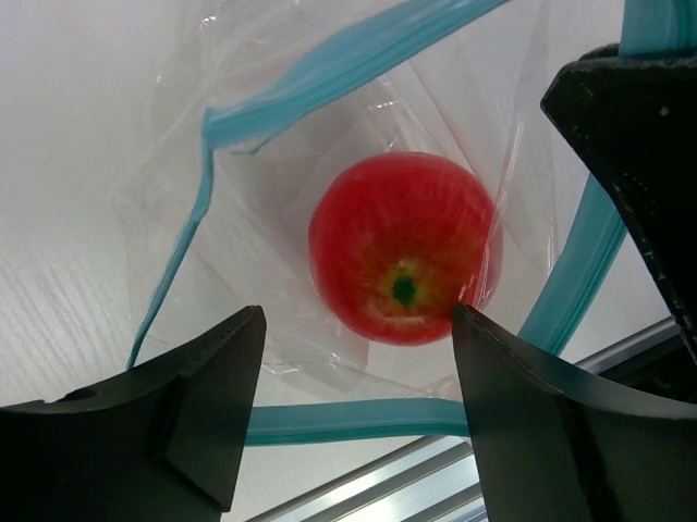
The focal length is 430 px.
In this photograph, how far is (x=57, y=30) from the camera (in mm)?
178

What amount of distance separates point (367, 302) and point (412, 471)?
0.501 feet

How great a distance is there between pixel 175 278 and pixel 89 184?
0.057m

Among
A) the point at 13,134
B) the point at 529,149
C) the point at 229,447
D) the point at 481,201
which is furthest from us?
the point at 529,149

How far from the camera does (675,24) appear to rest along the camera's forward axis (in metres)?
0.074

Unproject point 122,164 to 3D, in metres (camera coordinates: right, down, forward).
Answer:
(-0.105, -0.044, 0.192)

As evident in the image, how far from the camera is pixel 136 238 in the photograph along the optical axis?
0.198 meters

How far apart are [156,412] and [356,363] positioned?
164 mm

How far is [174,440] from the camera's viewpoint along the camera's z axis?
0.080 meters

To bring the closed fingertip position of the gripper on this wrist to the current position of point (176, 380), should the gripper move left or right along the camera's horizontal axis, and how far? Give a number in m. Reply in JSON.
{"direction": "left", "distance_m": 0.036}

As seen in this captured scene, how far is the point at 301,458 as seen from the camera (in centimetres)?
23.4

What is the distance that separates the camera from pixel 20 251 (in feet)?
0.622

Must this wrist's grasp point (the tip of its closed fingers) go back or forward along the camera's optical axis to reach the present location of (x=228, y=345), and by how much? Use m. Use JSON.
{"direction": "back", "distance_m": 0.038}

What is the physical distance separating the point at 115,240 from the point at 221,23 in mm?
110

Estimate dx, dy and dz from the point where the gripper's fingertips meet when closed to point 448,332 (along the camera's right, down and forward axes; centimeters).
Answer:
(3.3, 0.6, 0.5)

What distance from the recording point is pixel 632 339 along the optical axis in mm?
259

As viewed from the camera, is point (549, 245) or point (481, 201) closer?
point (481, 201)

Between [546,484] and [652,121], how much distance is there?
2.72 inches

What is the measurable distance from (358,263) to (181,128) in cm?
11.4

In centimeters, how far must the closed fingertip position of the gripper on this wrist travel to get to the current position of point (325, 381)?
9.3

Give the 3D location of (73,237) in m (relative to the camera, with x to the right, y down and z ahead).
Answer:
(-0.128, -0.011, 0.193)

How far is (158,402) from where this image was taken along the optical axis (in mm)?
74

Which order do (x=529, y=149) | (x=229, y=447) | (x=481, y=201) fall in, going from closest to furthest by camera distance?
1. (x=229, y=447)
2. (x=481, y=201)
3. (x=529, y=149)

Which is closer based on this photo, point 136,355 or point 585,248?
point 585,248

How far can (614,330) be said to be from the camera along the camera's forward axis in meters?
0.256

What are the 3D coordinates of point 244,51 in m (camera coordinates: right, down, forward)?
(-0.050, -0.096, 0.193)

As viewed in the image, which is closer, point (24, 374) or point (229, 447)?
point (229, 447)
